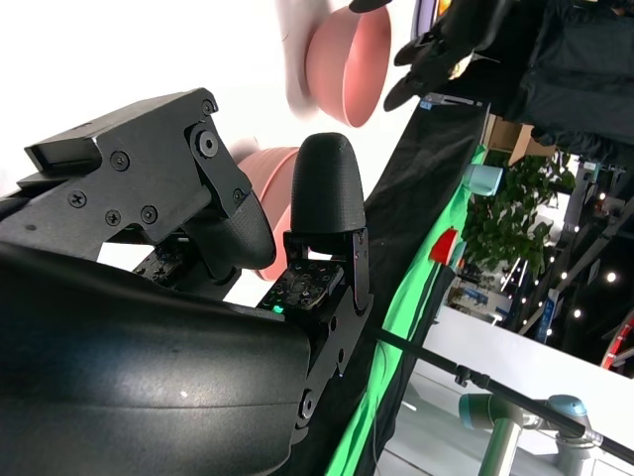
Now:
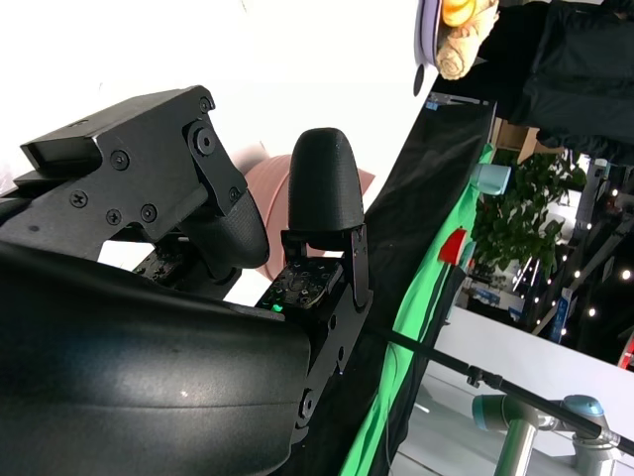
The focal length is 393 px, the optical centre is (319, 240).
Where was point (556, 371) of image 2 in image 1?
[541, 371]
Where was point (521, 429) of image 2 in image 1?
[506, 428]
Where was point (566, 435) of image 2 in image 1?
[549, 434]
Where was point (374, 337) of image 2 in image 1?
[365, 335]
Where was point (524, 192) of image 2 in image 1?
[514, 194]
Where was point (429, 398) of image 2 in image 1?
[416, 396]
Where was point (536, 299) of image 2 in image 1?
[523, 300]
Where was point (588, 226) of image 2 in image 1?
[576, 229]
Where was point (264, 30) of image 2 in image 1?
[261, 23]
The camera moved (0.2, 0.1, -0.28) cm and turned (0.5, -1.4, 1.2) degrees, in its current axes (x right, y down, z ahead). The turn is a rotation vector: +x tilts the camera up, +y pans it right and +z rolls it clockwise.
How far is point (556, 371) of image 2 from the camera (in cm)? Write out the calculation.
In image 1: (541, 371)
Lens distortion: small
With the camera's turn undone = (541, 371) rotated by (-0.5, 1.4, -1.2) degrees = (557, 372)
Parallax in x = 557 − 556 = 1 px, too small to triangulate
Estimated depth ≈ 164.0 cm
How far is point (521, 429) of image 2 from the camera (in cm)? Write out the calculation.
In image 1: (506, 428)
Lens distortion: small
With the camera's turn undone = (506, 428) rotated by (-0.5, 1.4, -1.2) degrees = (523, 430)
Parallax in x = 523 − 521 = 2 px, too small to triangulate
Estimated depth ≈ 121.1 cm
